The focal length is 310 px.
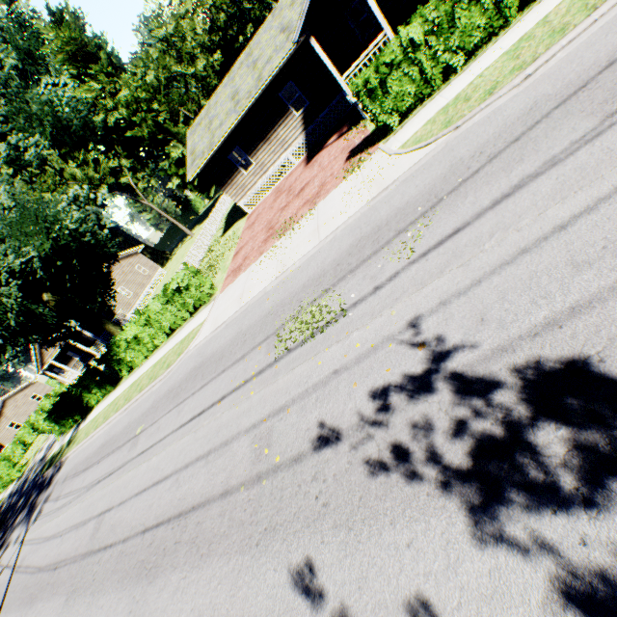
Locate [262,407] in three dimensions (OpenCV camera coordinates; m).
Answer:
(-1.05, 2.26, 7.05)

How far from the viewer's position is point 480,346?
414cm

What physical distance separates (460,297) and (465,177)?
3.25 metres

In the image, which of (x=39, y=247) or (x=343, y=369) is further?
(x=39, y=247)

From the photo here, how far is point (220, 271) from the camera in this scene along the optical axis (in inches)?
744

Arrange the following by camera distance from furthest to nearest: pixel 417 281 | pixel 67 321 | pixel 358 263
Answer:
pixel 67 321 → pixel 358 263 → pixel 417 281

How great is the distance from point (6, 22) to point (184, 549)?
60.5 meters

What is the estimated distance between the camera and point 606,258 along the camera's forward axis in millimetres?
3652

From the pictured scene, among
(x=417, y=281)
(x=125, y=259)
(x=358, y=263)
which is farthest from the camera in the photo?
(x=125, y=259)

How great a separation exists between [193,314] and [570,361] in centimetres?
1686

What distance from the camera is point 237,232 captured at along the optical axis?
2223cm

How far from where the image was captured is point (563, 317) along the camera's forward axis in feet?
11.9

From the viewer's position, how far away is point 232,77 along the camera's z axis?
824 inches

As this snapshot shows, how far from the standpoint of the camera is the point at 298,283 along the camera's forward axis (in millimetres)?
9523

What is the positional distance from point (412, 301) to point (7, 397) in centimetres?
6728

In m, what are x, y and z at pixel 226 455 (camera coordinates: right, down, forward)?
(-1.86, 3.32, 6.97)

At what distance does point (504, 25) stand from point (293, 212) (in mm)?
9478

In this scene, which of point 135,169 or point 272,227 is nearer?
point 272,227

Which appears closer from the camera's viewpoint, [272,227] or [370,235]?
[370,235]

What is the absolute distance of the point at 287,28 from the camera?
56.3 feet

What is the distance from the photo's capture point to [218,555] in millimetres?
5363

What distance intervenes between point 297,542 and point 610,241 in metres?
5.68

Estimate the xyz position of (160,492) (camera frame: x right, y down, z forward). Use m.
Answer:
(-3.92, 4.86, 8.17)
